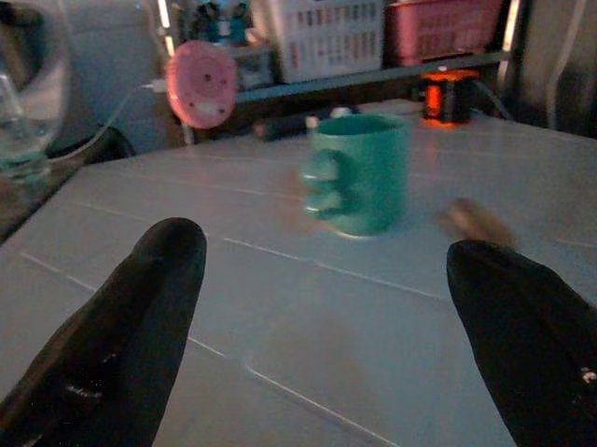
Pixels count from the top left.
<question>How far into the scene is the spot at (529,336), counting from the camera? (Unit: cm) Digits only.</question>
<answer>6.9</answer>
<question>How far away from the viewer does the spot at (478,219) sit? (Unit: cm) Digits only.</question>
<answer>29.3</answer>
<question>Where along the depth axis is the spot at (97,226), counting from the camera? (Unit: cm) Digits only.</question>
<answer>42.5</answer>
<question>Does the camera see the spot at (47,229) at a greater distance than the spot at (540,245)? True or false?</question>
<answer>True</answer>
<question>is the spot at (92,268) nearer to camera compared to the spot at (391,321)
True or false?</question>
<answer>False</answer>
